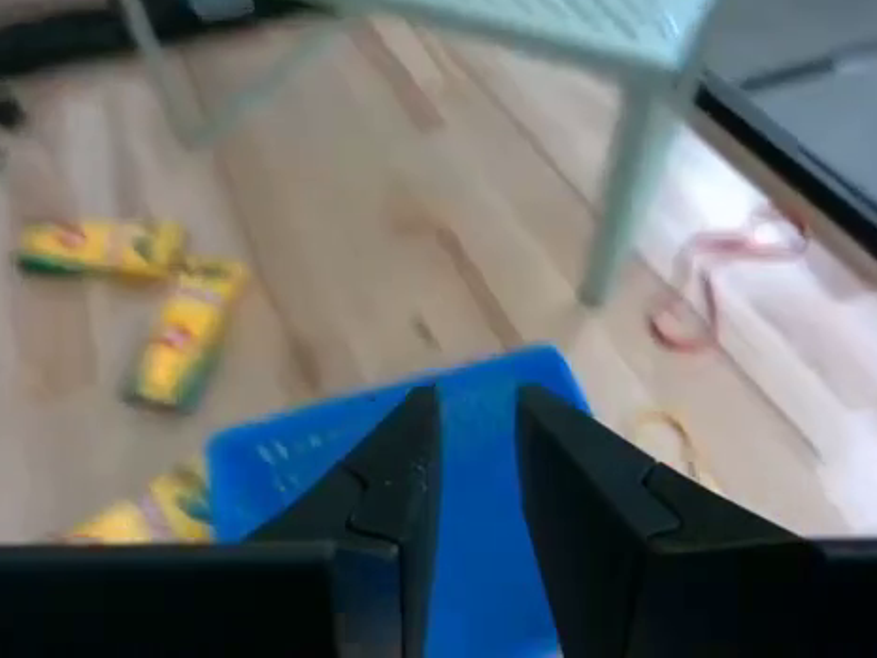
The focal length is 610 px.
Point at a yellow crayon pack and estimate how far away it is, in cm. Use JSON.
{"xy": [131, 249], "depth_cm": 36.1}
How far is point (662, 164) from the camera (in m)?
0.43
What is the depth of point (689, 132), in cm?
45.4
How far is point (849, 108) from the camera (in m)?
1.82
